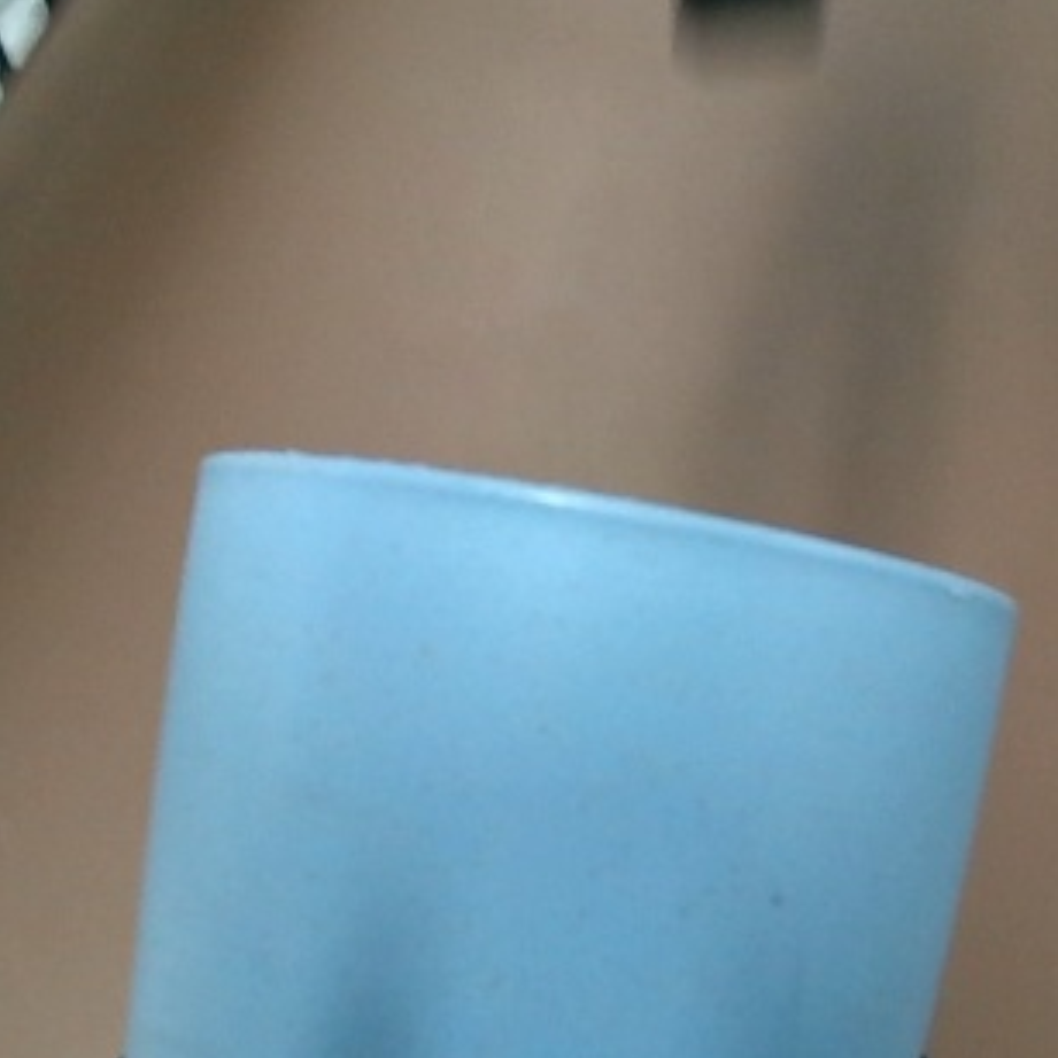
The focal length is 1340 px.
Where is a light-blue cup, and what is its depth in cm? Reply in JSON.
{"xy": [560, 821], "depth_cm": 8.9}
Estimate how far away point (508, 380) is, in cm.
60.0
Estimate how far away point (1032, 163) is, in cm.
68.1
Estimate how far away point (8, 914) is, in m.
0.471
